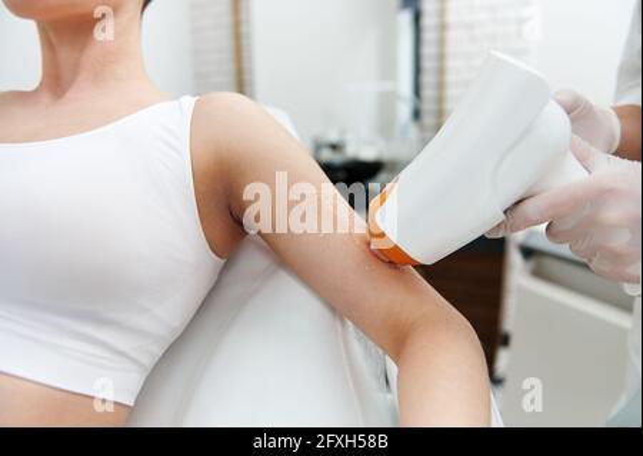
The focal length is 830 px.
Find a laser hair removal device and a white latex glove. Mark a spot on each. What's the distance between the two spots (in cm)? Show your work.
Laser hair removal device: at (477, 167), depth ~ 70.1 cm
White latex glove: at (592, 120), depth ~ 85.0 cm
Offset in the image plane ~ 15.8 cm
Depth offset = 85.0 - 70.1 = 14.9 cm
Distance = sqrt(offset in the image plane**2 + depth offset**2) = sqrt(15.8**2 + 14.9**2) = 21.7 cm
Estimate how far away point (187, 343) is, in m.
0.925
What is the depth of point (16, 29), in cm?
92.8
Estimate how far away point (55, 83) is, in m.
0.938
